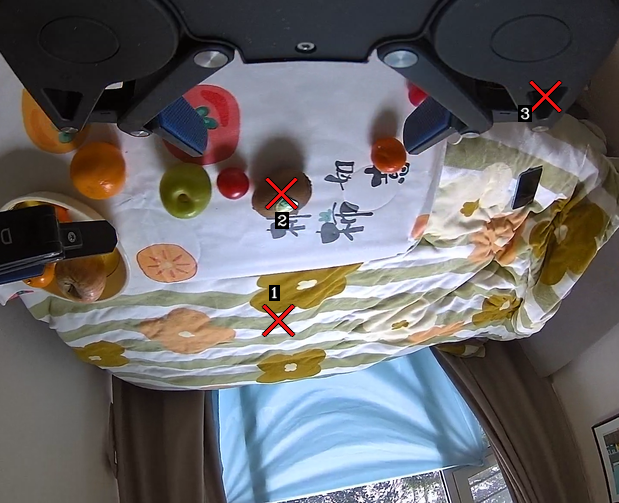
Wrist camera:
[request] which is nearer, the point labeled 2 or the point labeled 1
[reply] point labeled 2
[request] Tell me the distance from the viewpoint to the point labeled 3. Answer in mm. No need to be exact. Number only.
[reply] 69
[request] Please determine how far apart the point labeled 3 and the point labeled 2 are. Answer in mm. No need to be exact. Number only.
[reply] 253
